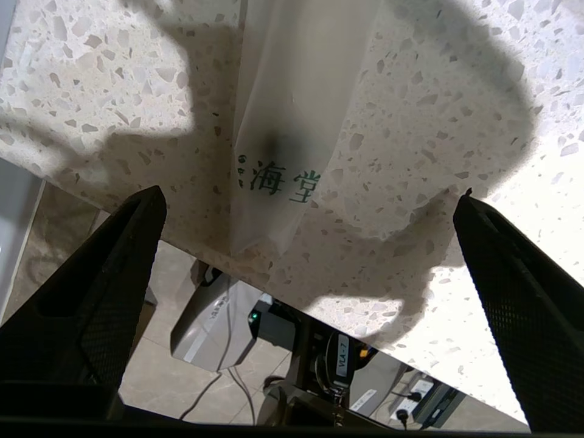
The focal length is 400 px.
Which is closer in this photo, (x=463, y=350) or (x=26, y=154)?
(x=26, y=154)

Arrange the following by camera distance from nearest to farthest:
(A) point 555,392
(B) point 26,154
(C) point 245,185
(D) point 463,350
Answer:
(A) point 555,392
(C) point 245,185
(B) point 26,154
(D) point 463,350

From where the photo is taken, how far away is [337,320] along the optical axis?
0.157 m

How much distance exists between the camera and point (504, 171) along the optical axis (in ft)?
0.420

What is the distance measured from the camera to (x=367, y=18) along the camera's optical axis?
109 mm

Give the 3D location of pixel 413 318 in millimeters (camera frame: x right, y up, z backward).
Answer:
(47, -39, -155)

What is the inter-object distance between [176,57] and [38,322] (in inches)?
3.18

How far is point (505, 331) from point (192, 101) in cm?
10.6

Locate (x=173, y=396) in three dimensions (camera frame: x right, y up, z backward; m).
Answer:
(-0.425, -0.634, -1.383)

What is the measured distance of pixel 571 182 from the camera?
12.9 centimetres

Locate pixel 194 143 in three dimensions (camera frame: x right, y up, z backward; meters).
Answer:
(-0.031, 0.024, -0.126)

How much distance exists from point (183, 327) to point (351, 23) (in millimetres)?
978

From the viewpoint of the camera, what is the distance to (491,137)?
124 millimetres

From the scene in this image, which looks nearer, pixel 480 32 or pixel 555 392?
pixel 555 392

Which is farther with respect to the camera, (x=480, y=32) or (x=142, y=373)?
(x=142, y=373)

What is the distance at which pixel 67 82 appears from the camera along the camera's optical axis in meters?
0.118

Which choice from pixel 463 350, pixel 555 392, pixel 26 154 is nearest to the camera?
pixel 555 392

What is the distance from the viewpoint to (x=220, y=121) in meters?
0.123

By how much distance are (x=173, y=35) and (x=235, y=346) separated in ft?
3.187

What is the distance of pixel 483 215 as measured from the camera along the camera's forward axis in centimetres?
10.9

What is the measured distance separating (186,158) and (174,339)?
3.183 feet

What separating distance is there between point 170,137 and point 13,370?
0.266 feet

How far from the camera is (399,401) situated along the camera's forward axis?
54.10 inches
